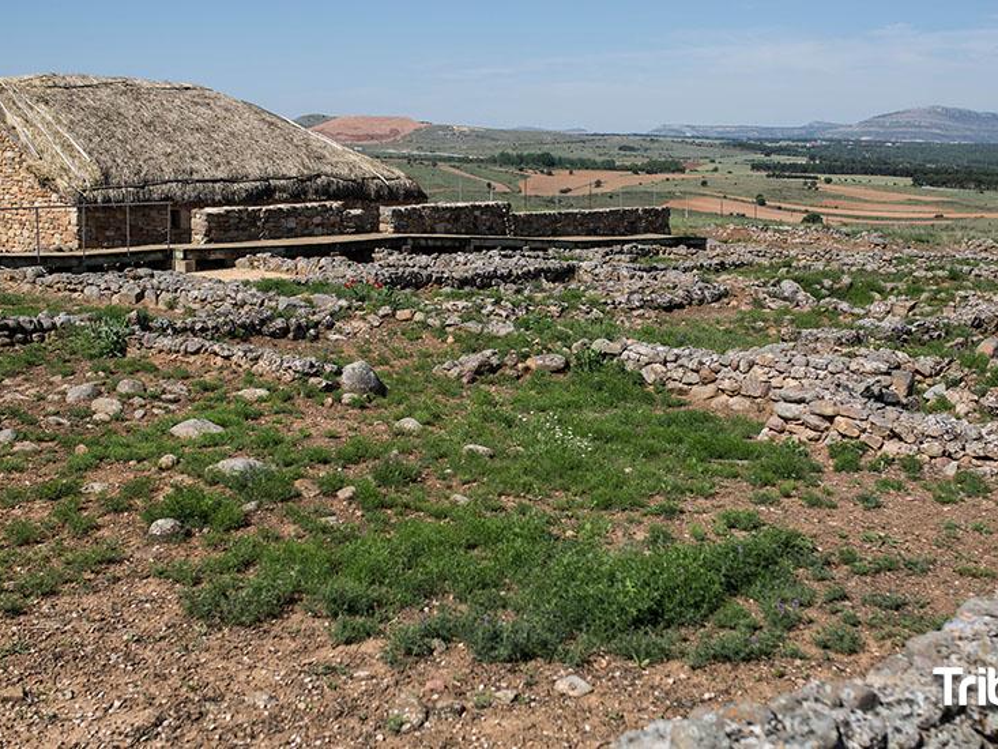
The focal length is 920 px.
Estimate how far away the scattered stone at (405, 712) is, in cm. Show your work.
Opposite edges: (387, 714), (428, 714)
Physical span ≈ 25.5 cm
Span in the image = 428 - 387 = 41 px
Depth = focal length × physical span / span in the image = 920 × 25.5 / 41 = 572.2 cm
